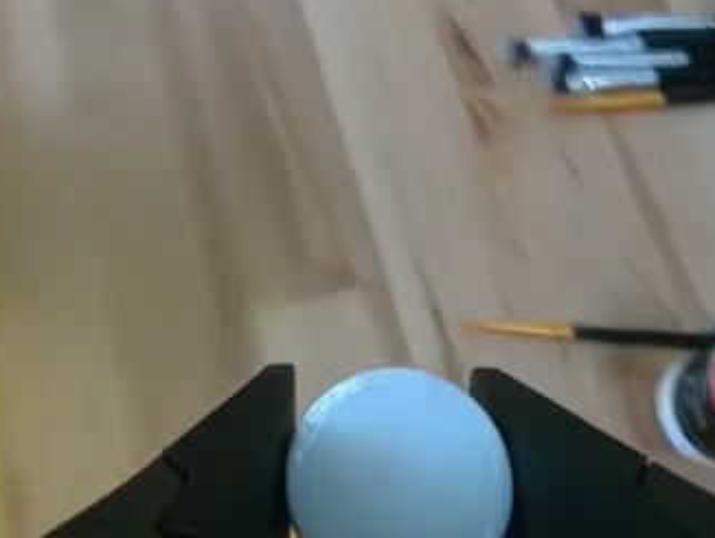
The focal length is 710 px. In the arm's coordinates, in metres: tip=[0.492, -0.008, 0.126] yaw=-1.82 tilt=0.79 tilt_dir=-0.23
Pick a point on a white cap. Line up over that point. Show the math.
White cap: pixel (400, 462)
Spot straight below the gripper: (390, 414)
Offset right in the image ~ -0.001 m
Offset up in the image ~ -0.013 m
Image right, in the arm's axes = (cos(yaw), sin(yaw)) = (cos(-1.82), sin(-1.82)) = (-0.247, -0.969)
Image up, in the arm's axes = (-sin(yaw), cos(yaw)) = (0.969, -0.247)
Move = offset right * image right + offset up * image up = -0.001 * (-0.247, -0.969) + (-0.013) * (0.969, -0.247) = (-0.012, 0.004) m
New position = tip + move = (0.492, -0.008) + (-0.012, 0.004) = (0.480, -0.004) m
Distance to move = sqrt((-0.012)**2 + 0.004**2) = 0.013 m
Lined up already (within 0.02 m)? 0.013 < 0.02, so yes
